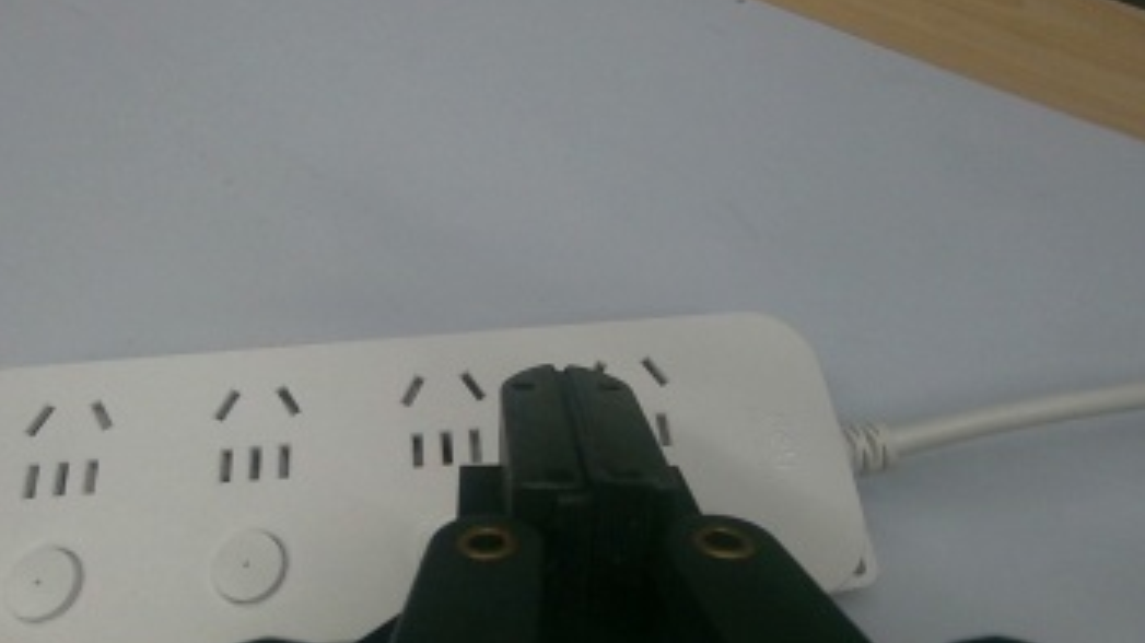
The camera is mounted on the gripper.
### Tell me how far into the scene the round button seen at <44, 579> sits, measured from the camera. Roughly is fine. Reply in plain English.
The round button seen at <44, 579> sits 0.14 metres from the camera.

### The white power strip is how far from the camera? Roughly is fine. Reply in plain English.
In camera coordinates, the white power strip has a depth of 0.15 metres.

